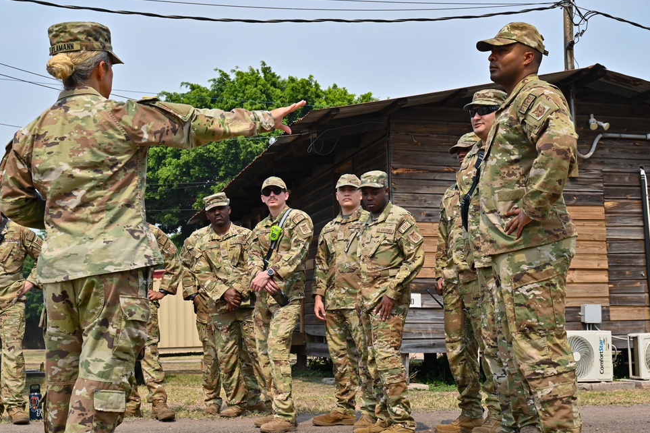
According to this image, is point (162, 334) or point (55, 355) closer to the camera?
point (55, 355)

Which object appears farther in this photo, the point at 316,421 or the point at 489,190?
the point at 316,421

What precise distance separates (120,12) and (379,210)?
7.72 m

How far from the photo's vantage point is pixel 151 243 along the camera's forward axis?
13.7 feet

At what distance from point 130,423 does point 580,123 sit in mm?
9372

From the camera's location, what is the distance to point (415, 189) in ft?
41.5

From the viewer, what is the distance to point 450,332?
23.9ft

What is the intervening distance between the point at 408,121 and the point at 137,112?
9052mm

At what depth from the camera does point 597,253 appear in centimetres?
1335

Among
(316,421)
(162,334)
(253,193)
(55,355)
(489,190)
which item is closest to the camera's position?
(55,355)

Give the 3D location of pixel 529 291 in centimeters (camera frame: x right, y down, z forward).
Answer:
(119, 44, 434)

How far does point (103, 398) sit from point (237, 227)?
634cm

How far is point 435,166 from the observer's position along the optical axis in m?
12.8

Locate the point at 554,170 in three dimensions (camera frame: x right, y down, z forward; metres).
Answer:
(1.32, -0.27, 4.29)

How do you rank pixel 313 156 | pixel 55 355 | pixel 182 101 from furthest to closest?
1. pixel 182 101
2. pixel 313 156
3. pixel 55 355

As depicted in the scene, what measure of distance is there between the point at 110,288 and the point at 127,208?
46 cm

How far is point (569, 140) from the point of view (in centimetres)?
434

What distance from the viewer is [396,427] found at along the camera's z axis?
6941mm

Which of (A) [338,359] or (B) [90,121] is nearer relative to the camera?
(B) [90,121]

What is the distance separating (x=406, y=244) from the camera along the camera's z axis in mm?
7273

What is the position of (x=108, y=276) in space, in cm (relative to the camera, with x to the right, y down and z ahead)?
(-115, 32, 397)

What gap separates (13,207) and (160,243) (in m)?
5.42

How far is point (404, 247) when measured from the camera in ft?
23.8
